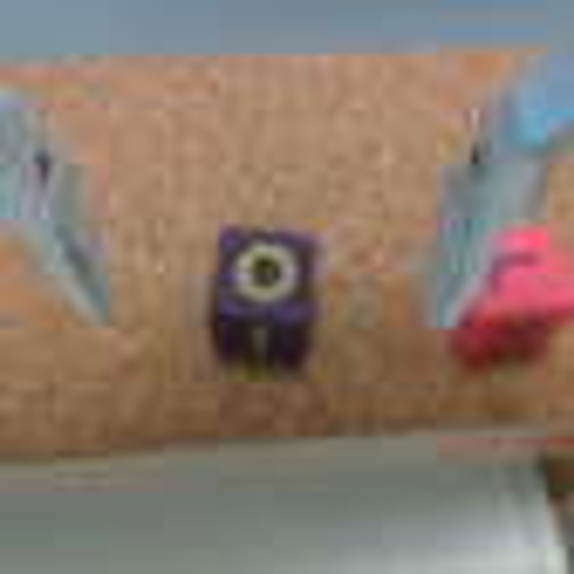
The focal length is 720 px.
1. Give the depth of the spot at pixel x=10, y=304 relative to the camera. (in m) Reply in plain English.
Somewhere near 0.272 m.
2. Give the depth of the spot at pixel x=420, y=406 relative to the camera. (in m) Reply in plain English.
Somewhere near 0.260 m.
3. Give the depth of the spot at pixel x=78, y=324 relative to the camera. (in m) Reply in plain English.
Somewhere near 0.269 m.
4. Give the depth of the spot at pixel x=256, y=488 relative to the camera. (in m) Reply in plain English.
Somewhere near 0.350 m.
